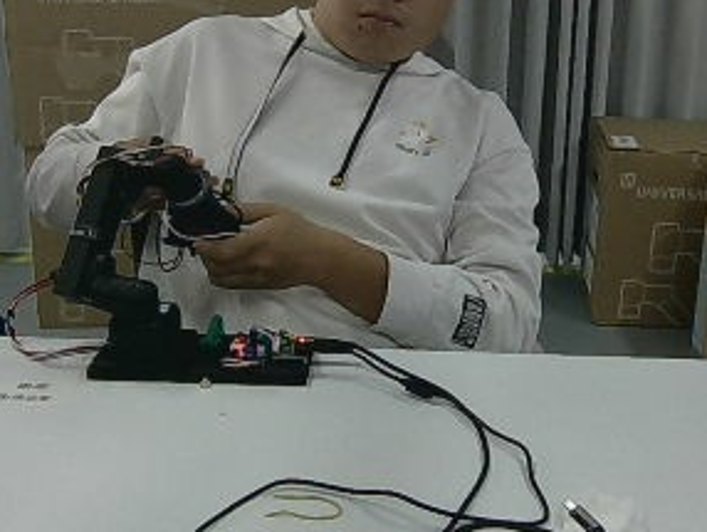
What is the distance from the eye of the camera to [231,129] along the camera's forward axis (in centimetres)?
133.7

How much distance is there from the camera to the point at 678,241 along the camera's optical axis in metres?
2.814

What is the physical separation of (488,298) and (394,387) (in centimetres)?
30.2

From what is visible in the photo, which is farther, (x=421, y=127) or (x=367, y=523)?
(x=421, y=127)

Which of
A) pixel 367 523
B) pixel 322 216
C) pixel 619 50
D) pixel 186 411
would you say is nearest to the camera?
pixel 367 523

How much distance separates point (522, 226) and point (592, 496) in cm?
58.1

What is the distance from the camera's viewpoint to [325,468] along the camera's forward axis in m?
0.885

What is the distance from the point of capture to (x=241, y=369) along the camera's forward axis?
1.023m

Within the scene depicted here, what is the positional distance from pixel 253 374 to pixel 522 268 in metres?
0.441

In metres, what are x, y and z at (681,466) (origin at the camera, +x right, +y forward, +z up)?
(0.256, 0.886, -0.157)

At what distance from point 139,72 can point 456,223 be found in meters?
0.432

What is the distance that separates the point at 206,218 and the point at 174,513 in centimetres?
42.0

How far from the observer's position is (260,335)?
3.476 ft

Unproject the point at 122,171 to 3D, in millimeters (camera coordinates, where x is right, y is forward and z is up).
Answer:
(-220, 1101, 90)

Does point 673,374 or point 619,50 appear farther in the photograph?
point 619,50

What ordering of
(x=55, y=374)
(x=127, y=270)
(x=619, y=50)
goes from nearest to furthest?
(x=55, y=374)
(x=127, y=270)
(x=619, y=50)

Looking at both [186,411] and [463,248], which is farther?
[463,248]

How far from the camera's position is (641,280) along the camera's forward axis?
2865mm

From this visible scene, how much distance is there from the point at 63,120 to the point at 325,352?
1828 millimetres

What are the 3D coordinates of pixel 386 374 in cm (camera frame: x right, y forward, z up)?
(3.0, 103.1, -9.8)

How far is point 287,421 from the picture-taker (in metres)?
0.954

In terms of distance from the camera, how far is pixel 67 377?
40.75 inches

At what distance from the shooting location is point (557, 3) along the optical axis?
3025 mm
